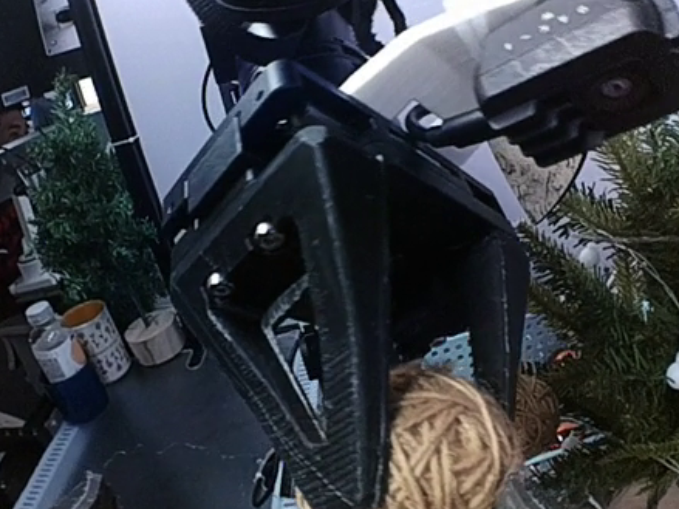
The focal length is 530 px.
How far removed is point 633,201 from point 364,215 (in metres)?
0.193

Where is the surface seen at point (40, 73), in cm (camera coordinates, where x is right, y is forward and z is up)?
(-47.1, 71.4, 28.8)

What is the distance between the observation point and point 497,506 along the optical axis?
96 millimetres

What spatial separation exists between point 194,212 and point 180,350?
76.0 centimetres

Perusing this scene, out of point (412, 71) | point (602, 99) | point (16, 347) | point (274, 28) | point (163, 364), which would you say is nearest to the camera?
point (602, 99)

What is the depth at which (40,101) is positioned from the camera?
2.356 feet

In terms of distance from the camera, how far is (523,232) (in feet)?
1.187

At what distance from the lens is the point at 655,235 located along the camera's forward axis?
0.242m

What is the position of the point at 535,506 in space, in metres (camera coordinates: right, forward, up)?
(0.036, 0.084, -0.045)

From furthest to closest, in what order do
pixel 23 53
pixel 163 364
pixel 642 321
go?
1. pixel 163 364
2. pixel 23 53
3. pixel 642 321

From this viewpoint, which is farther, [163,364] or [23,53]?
[163,364]

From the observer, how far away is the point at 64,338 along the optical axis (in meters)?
0.683

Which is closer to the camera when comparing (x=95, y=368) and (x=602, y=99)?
(x=602, y=99)

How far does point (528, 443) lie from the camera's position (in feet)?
0.908

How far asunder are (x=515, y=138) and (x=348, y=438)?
7.9 cm

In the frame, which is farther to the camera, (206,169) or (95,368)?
(95,368)

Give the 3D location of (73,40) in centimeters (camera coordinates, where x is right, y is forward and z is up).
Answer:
(-41.8, 71.9, 33.9)

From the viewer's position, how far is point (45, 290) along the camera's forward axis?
3.843 ft

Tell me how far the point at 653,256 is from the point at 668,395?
0.273 ft

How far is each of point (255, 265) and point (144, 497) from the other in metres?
0.568

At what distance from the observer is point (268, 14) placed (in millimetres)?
171

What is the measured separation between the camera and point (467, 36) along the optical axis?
12.6 centimetres

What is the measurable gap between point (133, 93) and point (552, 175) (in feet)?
2.021
